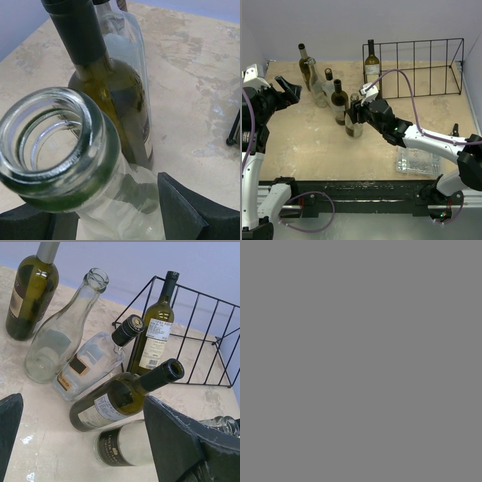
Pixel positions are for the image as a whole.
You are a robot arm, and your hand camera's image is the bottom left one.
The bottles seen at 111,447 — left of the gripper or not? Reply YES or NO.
NO
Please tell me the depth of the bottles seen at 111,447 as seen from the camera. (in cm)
41.6
